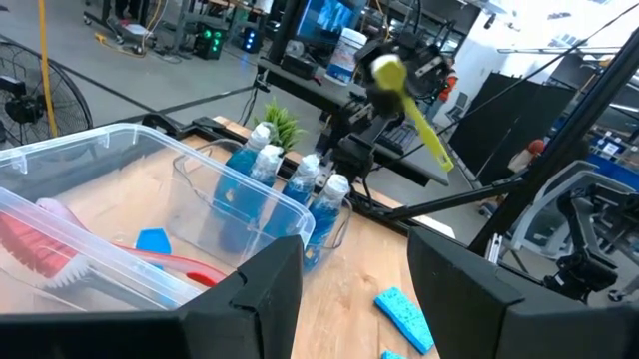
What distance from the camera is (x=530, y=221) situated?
227.4 cm

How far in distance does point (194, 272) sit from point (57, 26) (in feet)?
15.962

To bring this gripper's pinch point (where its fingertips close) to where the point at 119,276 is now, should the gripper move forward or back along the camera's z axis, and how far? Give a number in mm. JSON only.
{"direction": "forward", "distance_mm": 118}

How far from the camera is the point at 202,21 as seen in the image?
495.4 centimetres

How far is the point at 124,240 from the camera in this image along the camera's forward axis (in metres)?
0.418

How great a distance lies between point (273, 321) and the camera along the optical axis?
0.070 m

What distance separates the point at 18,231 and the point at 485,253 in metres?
0.792

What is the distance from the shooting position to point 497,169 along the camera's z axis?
15.089ft

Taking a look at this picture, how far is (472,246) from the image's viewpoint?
75.9cm

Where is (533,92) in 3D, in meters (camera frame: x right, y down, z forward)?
(2.866, -1.230, 4.337)

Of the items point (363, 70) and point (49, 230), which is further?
point (363, 70)

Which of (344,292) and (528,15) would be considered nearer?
(344,292)

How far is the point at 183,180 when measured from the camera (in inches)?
16.42

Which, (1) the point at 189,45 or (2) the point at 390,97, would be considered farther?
(1) the point at 189,45

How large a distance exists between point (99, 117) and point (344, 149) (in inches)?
96.73

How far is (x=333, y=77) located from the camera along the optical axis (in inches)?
56.10

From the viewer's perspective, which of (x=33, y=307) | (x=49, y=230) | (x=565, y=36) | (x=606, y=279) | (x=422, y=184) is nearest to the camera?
(x=49, y=230)

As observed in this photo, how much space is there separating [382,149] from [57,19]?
4871 millimetres

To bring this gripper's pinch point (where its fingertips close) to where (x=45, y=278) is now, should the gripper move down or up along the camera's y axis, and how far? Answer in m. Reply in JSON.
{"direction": "down", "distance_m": 0.061}

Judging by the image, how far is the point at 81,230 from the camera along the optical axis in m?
0.231

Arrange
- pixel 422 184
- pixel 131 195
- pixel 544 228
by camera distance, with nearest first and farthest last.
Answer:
pixel 131 195
pixel 422 184
pixel 544 228

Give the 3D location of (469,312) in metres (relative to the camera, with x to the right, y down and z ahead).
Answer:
(0.031, 0.028, 0.068)

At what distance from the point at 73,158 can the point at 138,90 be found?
332.0 cm

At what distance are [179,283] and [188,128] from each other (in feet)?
1.962

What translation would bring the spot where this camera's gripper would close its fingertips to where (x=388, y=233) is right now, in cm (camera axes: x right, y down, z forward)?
(14.5, 9.9, 64.0)

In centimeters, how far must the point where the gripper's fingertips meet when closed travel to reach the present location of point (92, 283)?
26.5

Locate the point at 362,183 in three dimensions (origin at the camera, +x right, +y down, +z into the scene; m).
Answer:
(0.104, 0.003, 0.825)
